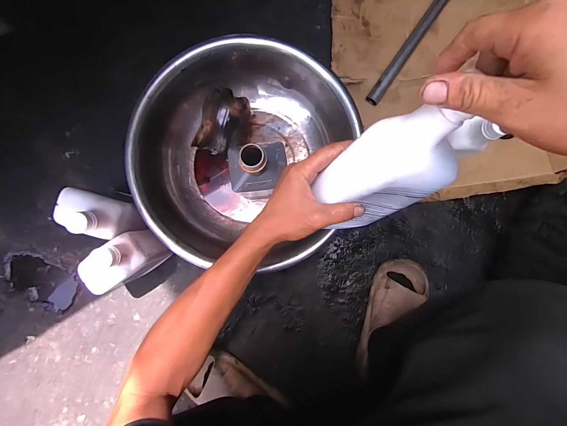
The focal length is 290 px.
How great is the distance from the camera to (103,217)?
44.4 cm

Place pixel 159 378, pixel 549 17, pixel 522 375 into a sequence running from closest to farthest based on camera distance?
pixel 549 17 → pixel 522 375 → pixel 159 378

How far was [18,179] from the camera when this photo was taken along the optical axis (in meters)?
0.66

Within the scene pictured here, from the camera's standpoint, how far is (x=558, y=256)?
18.12 inches

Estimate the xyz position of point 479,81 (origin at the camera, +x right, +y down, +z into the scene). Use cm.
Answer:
(12.1, -8.1, 18.0)

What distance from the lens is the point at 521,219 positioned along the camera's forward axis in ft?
1.88

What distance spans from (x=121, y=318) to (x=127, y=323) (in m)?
0.02

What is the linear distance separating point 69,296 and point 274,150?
55.3 centimetres

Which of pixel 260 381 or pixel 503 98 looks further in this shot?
pixel 260 381

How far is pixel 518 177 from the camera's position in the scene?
1.950 ft

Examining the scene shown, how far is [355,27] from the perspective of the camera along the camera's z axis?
623 millimetres

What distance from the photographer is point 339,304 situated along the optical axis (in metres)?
0.63

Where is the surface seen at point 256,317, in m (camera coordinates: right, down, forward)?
(-0.059, 0.223, 0.626)

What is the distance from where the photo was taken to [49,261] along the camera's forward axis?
0.65 metres

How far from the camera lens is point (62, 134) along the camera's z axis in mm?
640

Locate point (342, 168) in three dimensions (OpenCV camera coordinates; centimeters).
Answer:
(6.4, -4.7, 31.2)

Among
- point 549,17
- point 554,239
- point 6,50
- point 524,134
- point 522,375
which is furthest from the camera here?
point 6,50

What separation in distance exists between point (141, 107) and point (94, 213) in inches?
8.26

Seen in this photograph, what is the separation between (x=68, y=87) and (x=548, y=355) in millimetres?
893

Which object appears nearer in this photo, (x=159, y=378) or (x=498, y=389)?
(x=498, y=389)

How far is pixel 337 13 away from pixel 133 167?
0.52 metres

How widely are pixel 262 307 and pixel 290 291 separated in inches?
2.73

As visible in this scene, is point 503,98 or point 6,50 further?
point 6,50
